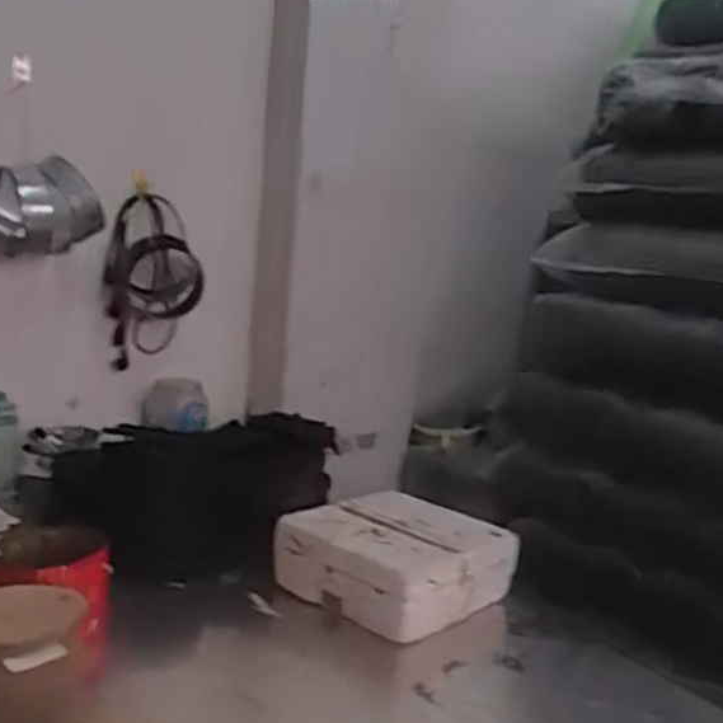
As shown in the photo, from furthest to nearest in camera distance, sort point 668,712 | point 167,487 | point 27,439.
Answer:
point 27,439 > point 167,487 > point 668,712

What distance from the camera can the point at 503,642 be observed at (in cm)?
138.5

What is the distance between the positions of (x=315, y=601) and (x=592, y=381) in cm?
91.7

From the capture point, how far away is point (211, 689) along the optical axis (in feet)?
4.28

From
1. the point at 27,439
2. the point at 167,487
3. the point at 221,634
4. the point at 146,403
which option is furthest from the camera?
the point at 146,403

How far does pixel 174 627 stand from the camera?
146.8 cm

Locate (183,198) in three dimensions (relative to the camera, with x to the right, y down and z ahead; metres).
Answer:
(-0.482, -0.441, 2.363)

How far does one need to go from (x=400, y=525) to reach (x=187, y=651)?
405mm

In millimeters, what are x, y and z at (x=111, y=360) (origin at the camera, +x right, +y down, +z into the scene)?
(-583, -3, 2039)

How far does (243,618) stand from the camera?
1.48 meters

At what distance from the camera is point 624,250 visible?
1.87 meters

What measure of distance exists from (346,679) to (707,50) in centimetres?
139.1

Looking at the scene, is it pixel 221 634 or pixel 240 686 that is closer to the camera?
pixel 240 686

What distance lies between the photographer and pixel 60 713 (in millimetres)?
980

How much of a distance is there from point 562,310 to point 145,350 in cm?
98.5

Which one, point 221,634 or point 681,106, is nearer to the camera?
point 221,634

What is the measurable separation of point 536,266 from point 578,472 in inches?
20.39

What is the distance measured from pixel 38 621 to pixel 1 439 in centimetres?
91.1

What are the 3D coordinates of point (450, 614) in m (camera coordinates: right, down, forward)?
(0.143, 0.406, 1.382)

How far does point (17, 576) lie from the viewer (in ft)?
3.84

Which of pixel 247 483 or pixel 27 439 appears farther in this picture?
pixel 27 439

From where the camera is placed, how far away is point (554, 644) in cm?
138.7

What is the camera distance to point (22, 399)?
2.00 metres
